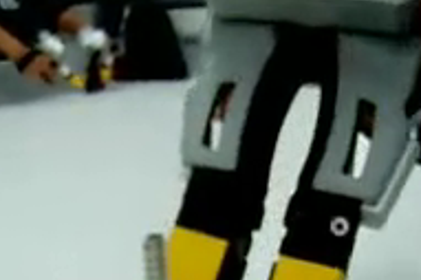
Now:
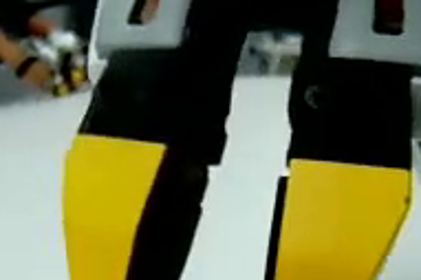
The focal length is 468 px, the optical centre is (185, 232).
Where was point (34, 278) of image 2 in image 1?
[67, 272]
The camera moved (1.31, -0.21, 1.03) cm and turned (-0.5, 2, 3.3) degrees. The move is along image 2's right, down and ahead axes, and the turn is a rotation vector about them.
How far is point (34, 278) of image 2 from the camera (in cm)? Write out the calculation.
In image 1: (67, 272)
Lens distortion: too large to triangulate
Depth by eye ~ 34.6 cm
